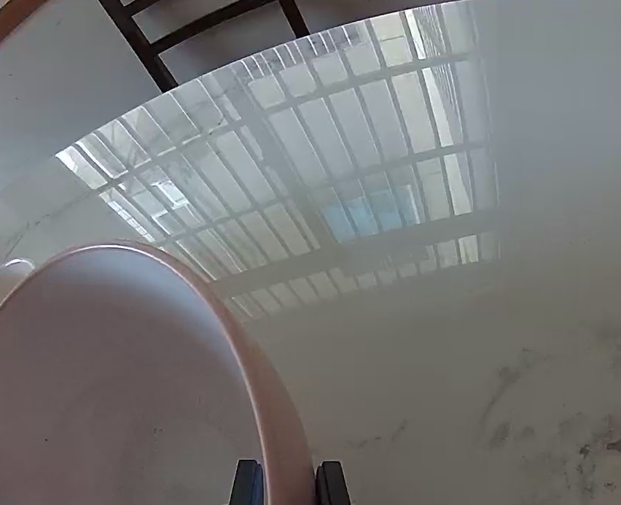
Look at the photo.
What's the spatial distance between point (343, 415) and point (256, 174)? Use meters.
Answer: Around 0.162 meters
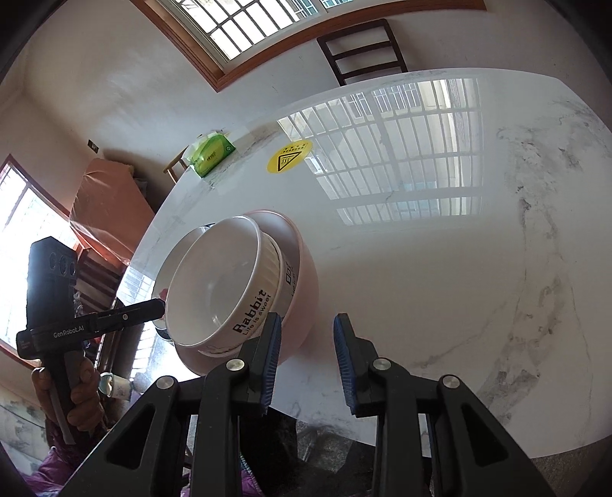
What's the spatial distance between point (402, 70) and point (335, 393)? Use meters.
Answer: Around 1.213 meters
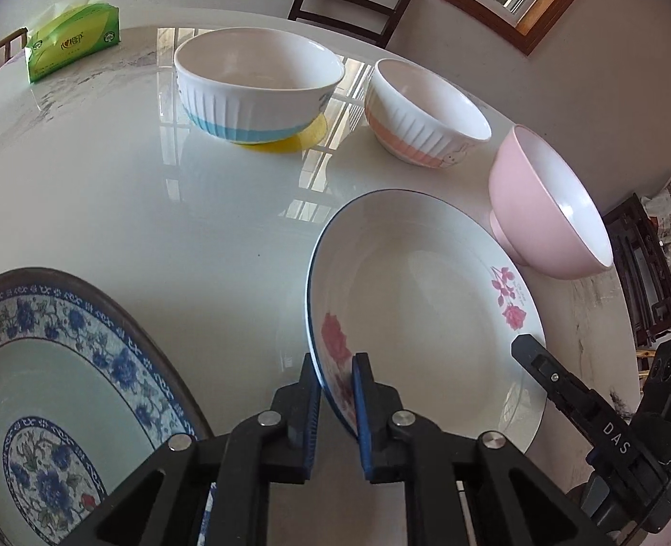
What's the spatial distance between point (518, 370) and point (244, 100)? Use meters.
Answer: Around 0.237 meters
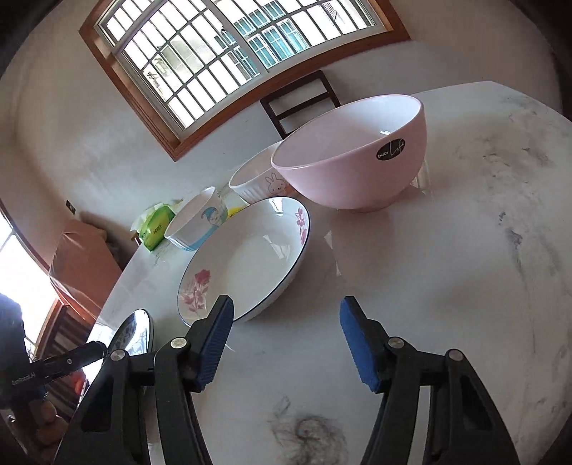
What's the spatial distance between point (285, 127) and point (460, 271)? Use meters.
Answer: Around 1.111 meters
